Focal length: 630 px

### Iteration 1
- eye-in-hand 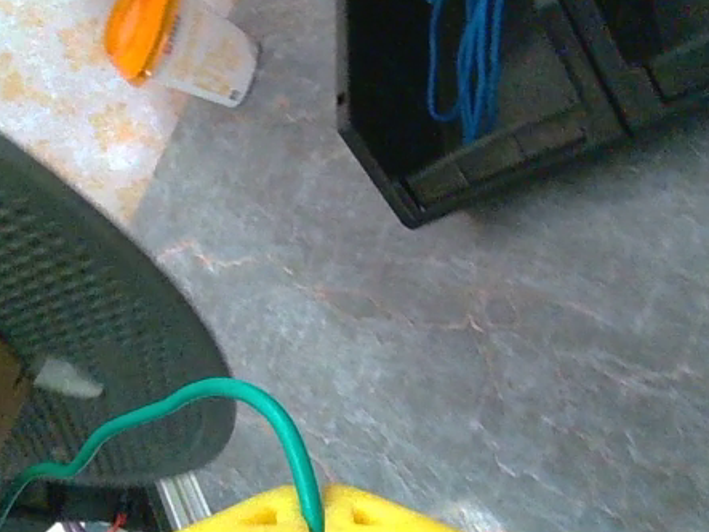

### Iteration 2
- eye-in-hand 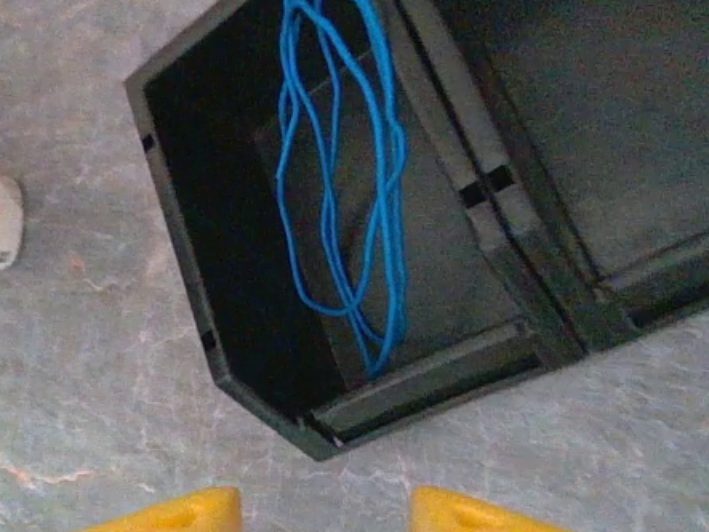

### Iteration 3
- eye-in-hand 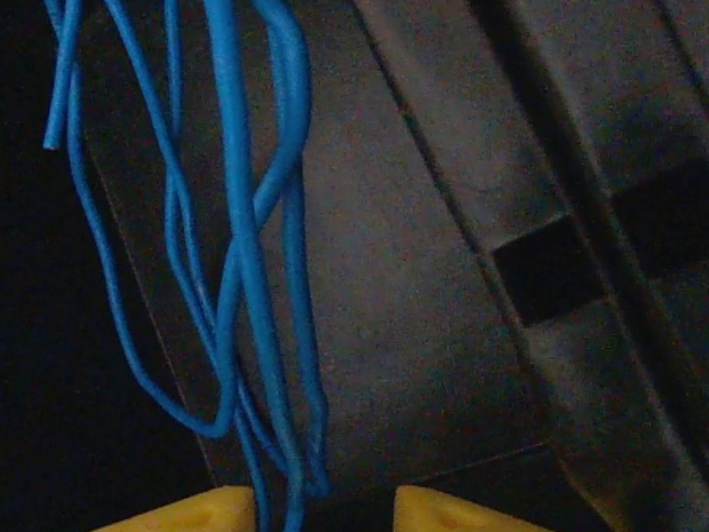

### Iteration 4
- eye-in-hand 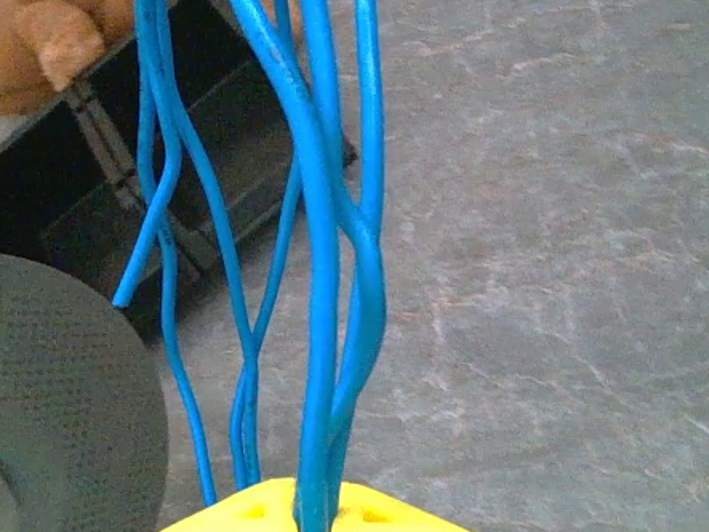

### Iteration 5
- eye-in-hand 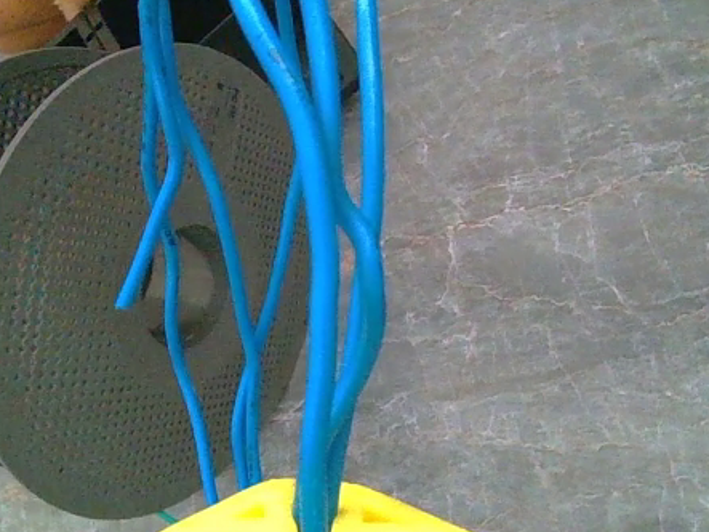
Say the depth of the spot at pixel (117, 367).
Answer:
9.4 inches
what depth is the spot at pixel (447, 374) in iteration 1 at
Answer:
13.1 inches
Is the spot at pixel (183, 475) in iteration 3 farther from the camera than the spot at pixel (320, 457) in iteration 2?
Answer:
no
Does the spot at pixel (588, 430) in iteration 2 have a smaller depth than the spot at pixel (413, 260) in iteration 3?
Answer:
no
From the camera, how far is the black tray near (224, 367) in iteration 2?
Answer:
9.1 inches
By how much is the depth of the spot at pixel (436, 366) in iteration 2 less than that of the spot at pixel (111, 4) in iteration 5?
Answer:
8.0 inches
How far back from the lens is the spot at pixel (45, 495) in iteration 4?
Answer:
9.1 inches
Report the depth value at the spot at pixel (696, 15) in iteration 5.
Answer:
13.2 inches
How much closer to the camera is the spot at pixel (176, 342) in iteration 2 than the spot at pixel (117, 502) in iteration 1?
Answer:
6.5 inches
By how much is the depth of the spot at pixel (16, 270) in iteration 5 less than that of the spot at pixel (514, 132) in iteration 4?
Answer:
7.4 inches
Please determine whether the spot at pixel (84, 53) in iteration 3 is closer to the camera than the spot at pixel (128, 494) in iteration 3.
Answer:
no
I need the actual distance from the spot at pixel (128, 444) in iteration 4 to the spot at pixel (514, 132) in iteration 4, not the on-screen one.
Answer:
11.1 inches
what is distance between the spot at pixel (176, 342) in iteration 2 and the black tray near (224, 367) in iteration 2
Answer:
5.0 inches
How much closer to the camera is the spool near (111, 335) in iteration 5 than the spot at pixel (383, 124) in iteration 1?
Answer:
3.9 inches
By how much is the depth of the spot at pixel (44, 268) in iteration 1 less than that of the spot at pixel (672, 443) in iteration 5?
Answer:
6.0 inches
